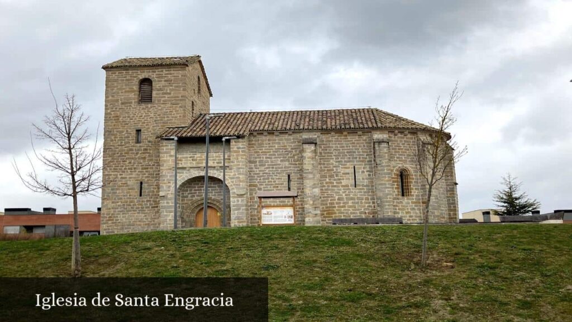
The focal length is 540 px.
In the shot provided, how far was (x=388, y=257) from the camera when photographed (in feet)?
67.2

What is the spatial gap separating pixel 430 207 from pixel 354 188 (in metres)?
4.67

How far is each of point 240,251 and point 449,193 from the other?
16778 mm

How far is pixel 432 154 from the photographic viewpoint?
830 inches

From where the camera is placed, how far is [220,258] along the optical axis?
68.0 feet

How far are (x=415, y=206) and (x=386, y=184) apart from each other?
217cm

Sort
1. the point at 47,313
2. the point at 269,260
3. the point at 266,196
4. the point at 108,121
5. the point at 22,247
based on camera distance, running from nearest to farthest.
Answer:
the point at 47,313, the point at 269,260, the point at 22,247, the point at 266,196, the point at 108,121

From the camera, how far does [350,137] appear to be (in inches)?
1287

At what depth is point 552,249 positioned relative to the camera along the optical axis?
21156mm

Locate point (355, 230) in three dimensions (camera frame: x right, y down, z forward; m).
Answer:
(3.19, 3.17, 24.62)

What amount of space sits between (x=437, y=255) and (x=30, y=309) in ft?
46.7

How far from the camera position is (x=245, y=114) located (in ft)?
119

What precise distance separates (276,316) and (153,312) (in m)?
3.71

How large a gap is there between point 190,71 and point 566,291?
26.7m

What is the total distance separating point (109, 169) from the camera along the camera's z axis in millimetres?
33969

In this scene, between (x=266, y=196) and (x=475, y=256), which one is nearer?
(x=475, y=256)

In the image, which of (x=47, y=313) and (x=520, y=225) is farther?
(x=520, y=225)

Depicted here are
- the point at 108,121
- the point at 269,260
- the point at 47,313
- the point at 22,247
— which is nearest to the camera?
the point at 47,313

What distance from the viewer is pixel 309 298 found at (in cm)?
1655

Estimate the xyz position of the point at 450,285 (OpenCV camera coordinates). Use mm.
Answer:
(5406, 4084, 17625)

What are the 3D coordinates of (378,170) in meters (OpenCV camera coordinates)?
(5.46, 0.58, 31.70)

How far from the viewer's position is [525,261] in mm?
19781

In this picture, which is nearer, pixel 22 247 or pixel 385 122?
pixel 22 247
